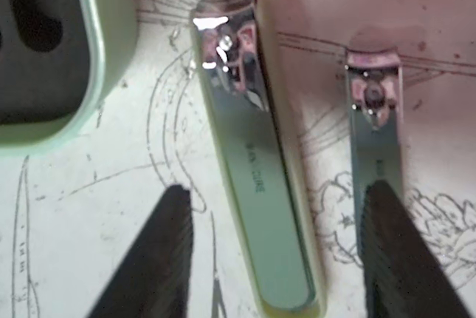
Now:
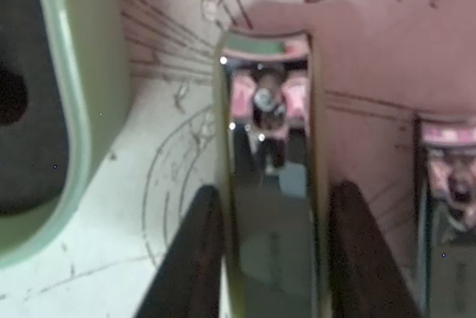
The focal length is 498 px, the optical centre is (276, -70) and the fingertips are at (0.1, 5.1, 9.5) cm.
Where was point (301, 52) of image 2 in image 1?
[250, 7]
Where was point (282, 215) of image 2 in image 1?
[253, 131]
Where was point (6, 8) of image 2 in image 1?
out of view
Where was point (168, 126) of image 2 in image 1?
[165, 61]
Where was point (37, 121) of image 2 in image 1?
[68, 48]
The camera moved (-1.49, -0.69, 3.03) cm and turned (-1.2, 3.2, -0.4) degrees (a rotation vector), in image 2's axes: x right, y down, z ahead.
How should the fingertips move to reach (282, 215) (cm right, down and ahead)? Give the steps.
Match in image 1: (253, 131)
Lens distortion: small
Corrected for the turn = (253, 131) rotated by (1.2, -3.2, 0.4) degrees = (224, 120)
Shift in y = 120 − 215 = -95 px
Pixels from centre = 120 − (-70) = 190 px
Depth = (focal length × move down − pixels from centre × move ahead) / shift = (498 × (-0.69) − 190 × 3.03) / (-95) = (-343.62 − 575.7) / (-95) = -919.32 / (-95) = 9.7 cm
Right of the camera ≈ 0.1 cm
Down from the camera ≈ 5.2 cm
Offset = (right, down, depth) − fingertips = (0.1, 5.2, 9.7) − (0.1, 5.1, 9.5) = (0.0, 0.1, 0.2) cm
Between the fingers? yes
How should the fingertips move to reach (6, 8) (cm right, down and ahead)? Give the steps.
Match in image 1: out of view, so can't triangulate
Depth by eye ≈ 8.3 cm
Right of the camera = (x − centre x) × depth / focal length = (6 − 276) × 8.3 / 498 = -4.5 cm
Down from the camera = (y − centre y) × depth / focal length = (8 − (-70)) × 8.3 / 498 = 1.3 cm
Offset = (right, down, depth) − fingertips = (-4.5, 1.3, 8.3) − (0.1, 5.1, 9.5) = (-4.6, -3.8, -1.2) cm
Between the fingers? no
